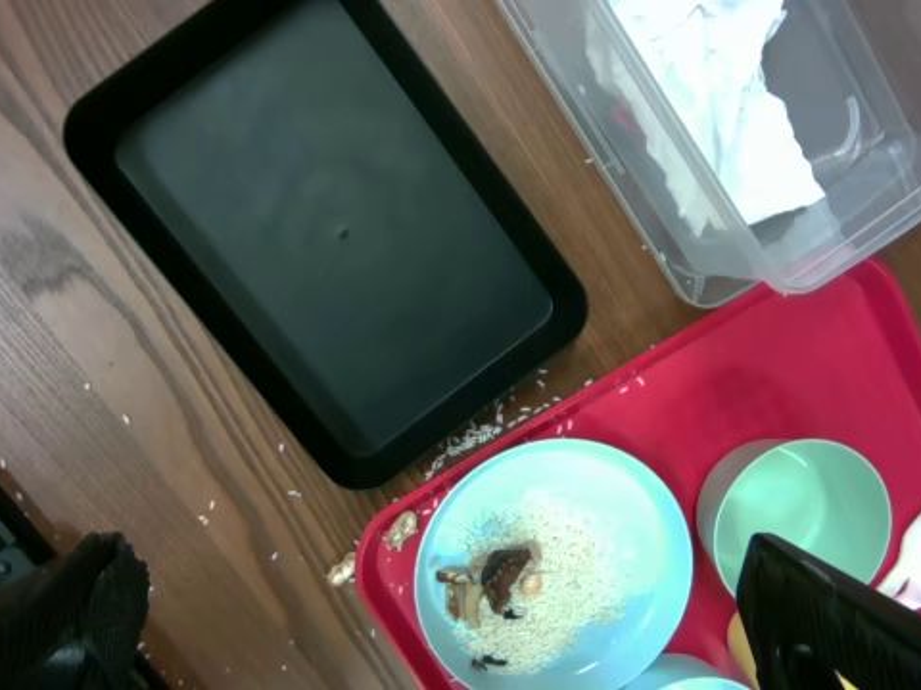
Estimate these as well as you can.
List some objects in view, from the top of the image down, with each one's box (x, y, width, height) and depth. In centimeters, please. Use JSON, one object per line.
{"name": "white crumpled tissue", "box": [585, 0, 240, 236], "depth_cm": 37.4}
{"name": "black rectangular tray", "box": [63, 0, 524, 489], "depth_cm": 39.0}
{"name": "light blue bowl", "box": [414, 439, 279, 251], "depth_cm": 42.5}
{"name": "green cup", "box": [697, 439, 195, 157], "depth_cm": 43.2}

